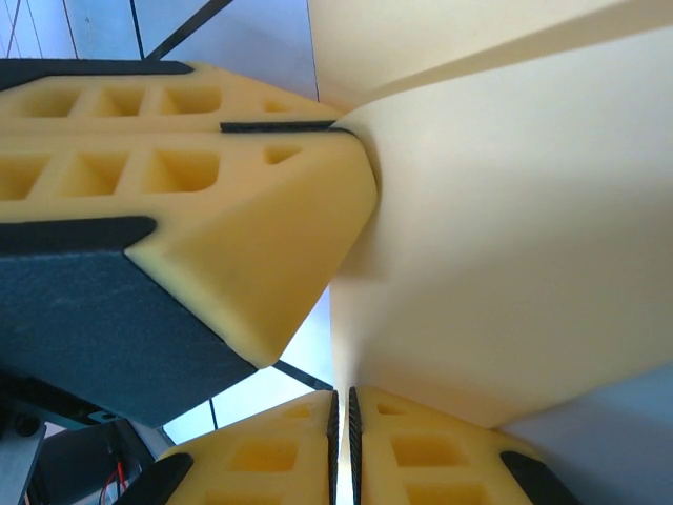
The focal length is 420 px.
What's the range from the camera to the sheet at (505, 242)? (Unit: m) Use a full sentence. The camera sees the sheet at (505, 242) at a depth of 0.061 m.
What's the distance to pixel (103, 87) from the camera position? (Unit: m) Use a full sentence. Looking through the camera, pixel (103, 87) is about 0.073 m away.
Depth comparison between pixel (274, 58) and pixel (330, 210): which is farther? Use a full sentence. As for pixel (274, 58) and pixel (330, 210), the farther away is pixel (274, 58).
